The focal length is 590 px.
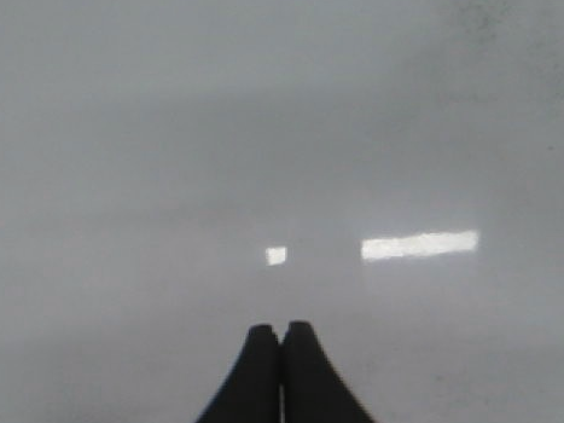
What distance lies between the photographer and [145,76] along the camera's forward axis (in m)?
0.18

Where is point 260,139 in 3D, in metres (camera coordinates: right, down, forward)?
(-0.007, -0.022, 0.181)

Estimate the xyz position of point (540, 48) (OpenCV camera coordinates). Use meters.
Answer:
(0.076, -0.048, 0.175)

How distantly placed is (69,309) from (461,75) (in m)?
0.14

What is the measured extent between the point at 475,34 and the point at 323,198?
0.07 metres

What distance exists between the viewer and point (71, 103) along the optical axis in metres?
0.18

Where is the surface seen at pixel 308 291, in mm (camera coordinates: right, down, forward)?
(8, 25, 181)

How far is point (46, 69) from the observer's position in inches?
7.31

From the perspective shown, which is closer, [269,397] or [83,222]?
[269,397]

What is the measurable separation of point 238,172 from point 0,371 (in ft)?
0.32

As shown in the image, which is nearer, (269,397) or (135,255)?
(269,397)

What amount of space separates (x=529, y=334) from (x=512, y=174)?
4.8 cm

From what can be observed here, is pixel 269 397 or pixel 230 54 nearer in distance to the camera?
pixel 269 397

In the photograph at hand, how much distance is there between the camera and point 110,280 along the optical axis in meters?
0.19

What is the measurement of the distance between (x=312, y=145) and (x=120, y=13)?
2.85 inches

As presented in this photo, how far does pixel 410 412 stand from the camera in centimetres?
18.0

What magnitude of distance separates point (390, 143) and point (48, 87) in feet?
0.35

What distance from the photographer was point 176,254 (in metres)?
0.18

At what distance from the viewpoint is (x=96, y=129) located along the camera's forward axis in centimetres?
18.5

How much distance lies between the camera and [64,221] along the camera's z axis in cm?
18.6

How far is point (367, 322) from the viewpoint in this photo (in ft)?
0.59
